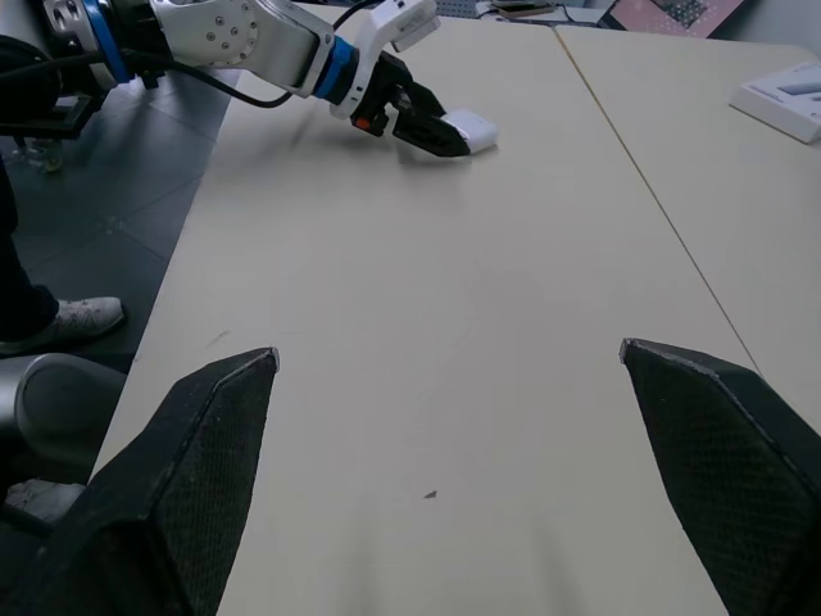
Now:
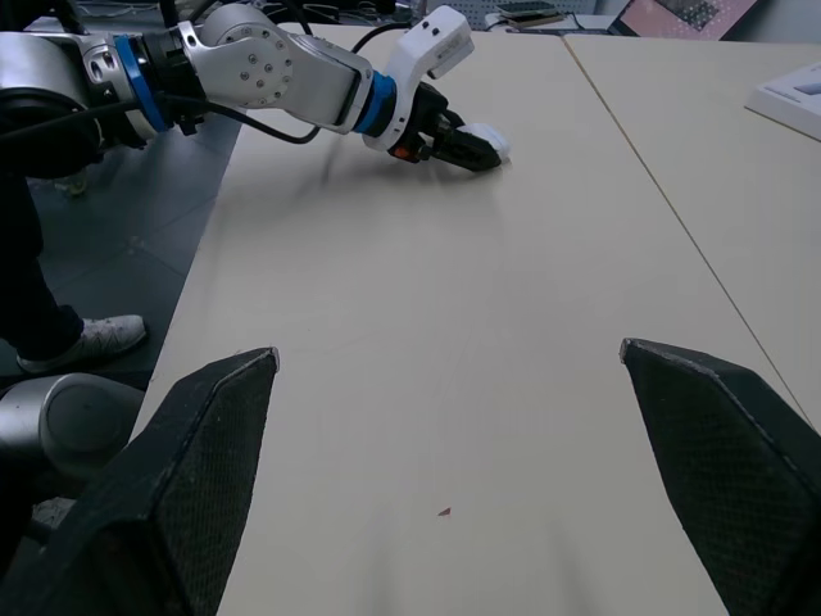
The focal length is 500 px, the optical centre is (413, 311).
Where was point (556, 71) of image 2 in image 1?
[546, 62]
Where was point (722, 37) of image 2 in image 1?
[709, 35]
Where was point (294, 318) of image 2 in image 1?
[280, 302]
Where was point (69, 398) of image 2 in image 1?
[46, 379]
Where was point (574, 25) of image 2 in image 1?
[564, 17]
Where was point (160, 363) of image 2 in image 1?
[143, 348]
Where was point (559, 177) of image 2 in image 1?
[547, 168]
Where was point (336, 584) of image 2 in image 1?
[320, 566]
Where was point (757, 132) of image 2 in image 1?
[741, 131]
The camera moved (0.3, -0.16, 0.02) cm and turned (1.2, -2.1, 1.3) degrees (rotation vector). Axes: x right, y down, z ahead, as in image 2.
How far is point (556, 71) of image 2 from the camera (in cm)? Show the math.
Match in image 1: (546, 62)
Lens distortion: small
With the camera's turn undone = (546, 62) rotated by (-1.2, 2.1, -1.3) degrees = (559, 69)
Disparity in x = 559 − 556 = 3 px, too small to triangulate
Depth by eye ≈ 61.0 cm
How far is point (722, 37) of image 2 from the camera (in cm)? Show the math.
Match in image 1: (709, 35)
Lens distortion: small
With the camera's turn undone = (709, 35) rotated by (-1.2, 2.1, -1.3) degrees = (724, 36)
Disparity in x = 724 − 722 = 2 px, too small to triangulate
Depth by eye ≈ 89.1 cm
